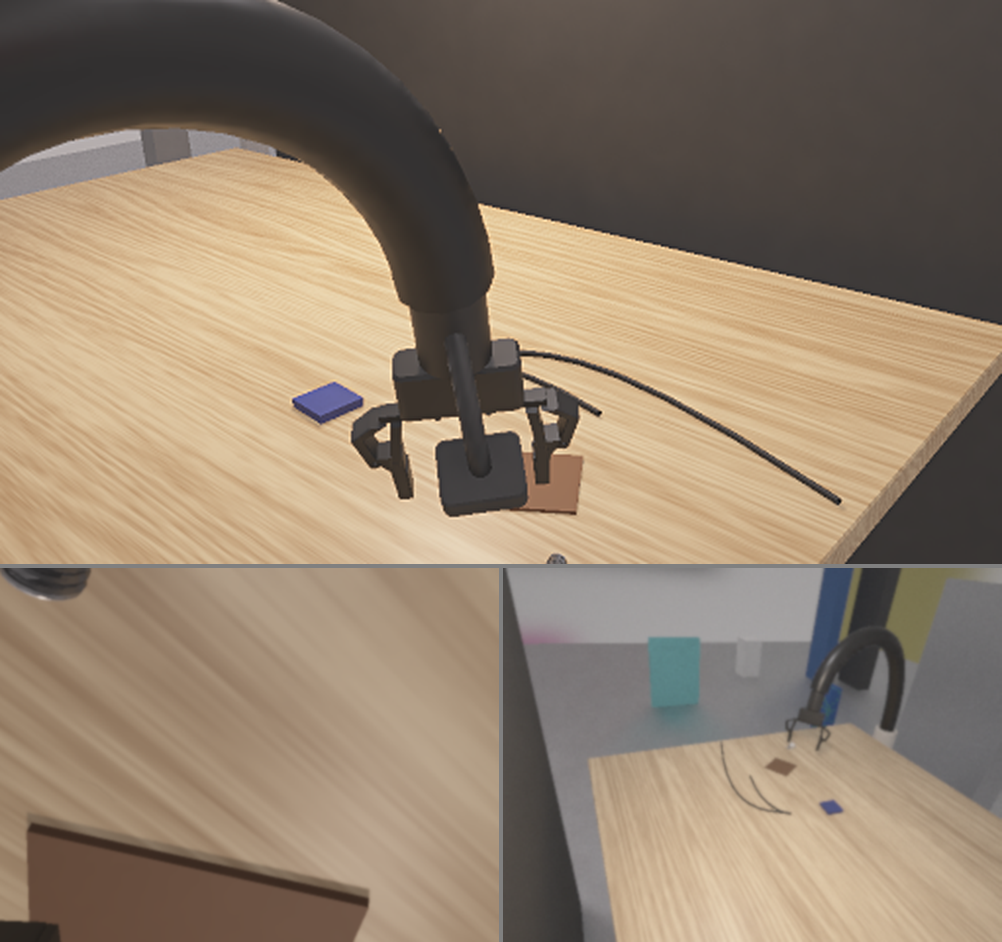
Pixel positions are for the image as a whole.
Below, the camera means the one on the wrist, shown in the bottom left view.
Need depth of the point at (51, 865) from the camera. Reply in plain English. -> Close to 17.7 centimetres.
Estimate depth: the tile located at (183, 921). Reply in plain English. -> Its depth is about 18.3 centimetres.
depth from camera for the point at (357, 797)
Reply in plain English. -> Close to 15.2 centimetres.
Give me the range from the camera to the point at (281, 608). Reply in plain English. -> Somewhere near 12.7 centimetres.
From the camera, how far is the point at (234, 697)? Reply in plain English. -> Maybe 14.1 centimetres.
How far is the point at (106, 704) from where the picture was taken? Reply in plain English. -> Close to 14.7 centimetres.
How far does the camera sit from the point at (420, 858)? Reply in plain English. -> Its depth is about 16.1 centimetres.
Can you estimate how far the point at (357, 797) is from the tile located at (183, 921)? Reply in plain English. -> It comes to 5.9 centimetres.
